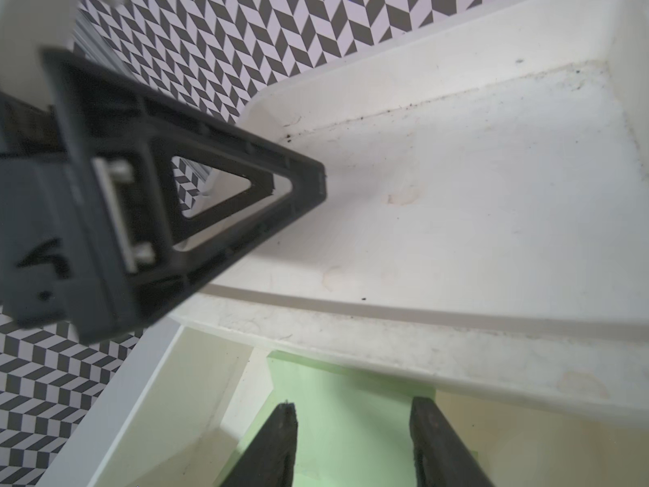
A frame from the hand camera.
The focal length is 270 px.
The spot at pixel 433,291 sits 11.0 cm from the camera.
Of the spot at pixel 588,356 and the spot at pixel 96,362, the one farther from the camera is the spot at pixel 96,362.
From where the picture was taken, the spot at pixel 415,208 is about 13.7 cm away.
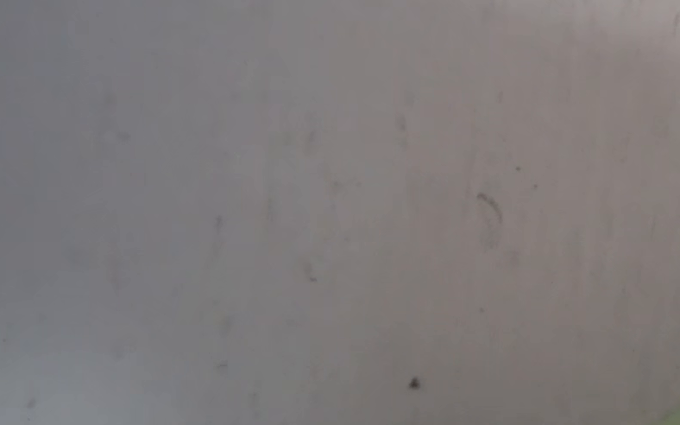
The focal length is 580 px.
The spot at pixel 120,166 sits 11.2 cm from the camera.
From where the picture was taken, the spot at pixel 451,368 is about 10.0 cm away.
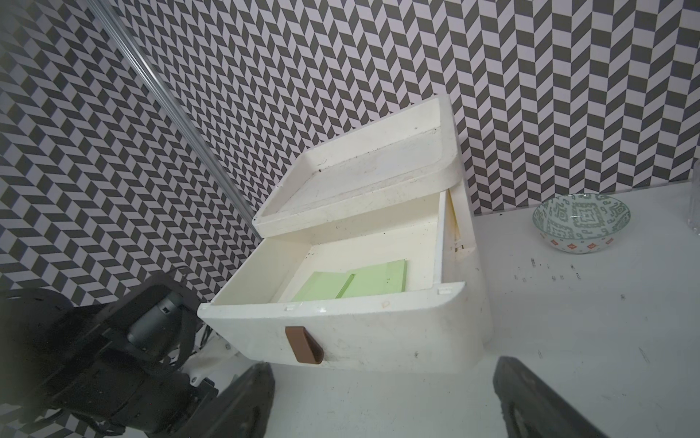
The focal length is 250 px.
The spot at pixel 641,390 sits 24.3 cm from the camera.
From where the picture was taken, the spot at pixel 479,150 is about 52.2 cm away.
